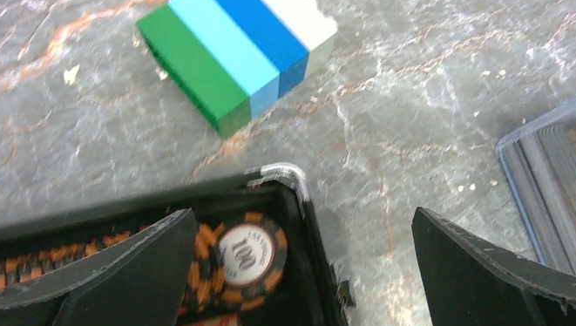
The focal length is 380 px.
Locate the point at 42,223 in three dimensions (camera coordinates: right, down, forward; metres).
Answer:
(-0.098, 0.024, 0.155)

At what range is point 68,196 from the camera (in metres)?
0.195

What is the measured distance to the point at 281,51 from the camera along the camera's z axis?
0.185 m

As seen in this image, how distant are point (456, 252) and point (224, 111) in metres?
0.117

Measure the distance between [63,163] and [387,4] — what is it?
0.205 m

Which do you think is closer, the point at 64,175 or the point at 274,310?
the point at 274,310

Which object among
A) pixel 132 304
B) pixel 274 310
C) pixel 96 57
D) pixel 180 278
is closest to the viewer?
pixel 132 304

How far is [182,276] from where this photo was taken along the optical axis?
0.438ft

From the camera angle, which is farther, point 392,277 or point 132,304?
point 392,277

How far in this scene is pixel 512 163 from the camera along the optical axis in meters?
0.200

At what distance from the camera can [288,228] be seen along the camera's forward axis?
16.0 centimetres

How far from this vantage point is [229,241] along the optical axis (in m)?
0.170

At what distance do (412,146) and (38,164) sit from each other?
7.79 inches

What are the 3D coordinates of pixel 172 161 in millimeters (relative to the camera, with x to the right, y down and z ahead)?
(-60, -1, 202)

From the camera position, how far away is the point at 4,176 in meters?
0.196

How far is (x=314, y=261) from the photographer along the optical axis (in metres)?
0.155

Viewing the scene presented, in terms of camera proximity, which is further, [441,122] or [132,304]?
[441,122]

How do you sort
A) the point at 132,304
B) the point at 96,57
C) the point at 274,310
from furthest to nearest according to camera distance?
the point at 96,57, the point at 274,310, the point at 132,304

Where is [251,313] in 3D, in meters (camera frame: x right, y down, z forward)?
(-0.016, 0.066, 0.165)

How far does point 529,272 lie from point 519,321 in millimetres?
14

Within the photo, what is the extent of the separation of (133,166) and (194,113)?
0.137ft

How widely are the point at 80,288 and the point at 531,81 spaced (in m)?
0.255

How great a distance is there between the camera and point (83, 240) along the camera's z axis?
161 millimetres
